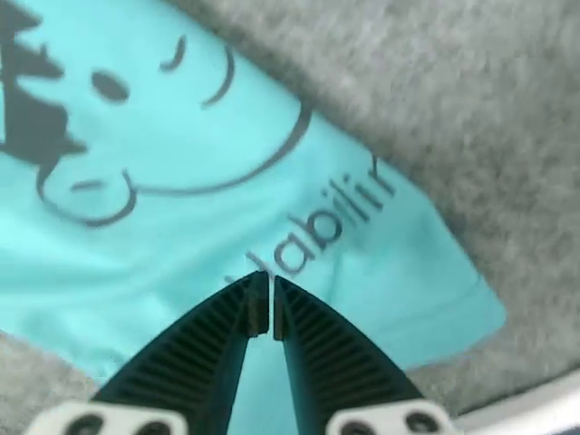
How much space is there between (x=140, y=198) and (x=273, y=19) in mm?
72

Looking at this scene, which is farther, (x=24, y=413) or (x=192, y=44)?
(x=24, y=413)

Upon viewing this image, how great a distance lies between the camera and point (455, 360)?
0.577 ft

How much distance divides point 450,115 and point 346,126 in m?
0.033

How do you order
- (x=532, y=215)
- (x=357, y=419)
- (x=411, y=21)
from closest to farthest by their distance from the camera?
(x=357, y=419) < (x=411, y=21) < (x=532, y=215)

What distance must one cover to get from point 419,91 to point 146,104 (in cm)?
8.3

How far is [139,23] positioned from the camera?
119 mm

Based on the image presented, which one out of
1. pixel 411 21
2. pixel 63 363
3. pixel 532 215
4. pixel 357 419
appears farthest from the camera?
pixel 63 363

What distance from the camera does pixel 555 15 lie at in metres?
0.115

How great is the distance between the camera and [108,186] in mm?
137

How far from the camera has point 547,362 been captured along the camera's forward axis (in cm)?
17.4

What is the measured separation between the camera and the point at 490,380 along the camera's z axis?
0.593ft

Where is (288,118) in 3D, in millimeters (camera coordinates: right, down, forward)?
(-3, -32, 130)

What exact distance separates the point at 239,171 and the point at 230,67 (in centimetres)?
3.2

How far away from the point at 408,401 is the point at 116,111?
0.370ft

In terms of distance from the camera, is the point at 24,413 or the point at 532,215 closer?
the point at 532,215

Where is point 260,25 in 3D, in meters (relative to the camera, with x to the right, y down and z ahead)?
(-0.011, -0.056, 0.119)

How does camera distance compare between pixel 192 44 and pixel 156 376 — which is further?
pixel 192 44

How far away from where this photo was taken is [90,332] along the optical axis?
166mm

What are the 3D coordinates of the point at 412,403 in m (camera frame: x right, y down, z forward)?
(0.021, 0.035, 0.077)

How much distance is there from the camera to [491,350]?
0.566ft

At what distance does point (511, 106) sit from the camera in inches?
4.98

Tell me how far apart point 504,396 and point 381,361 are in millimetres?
128
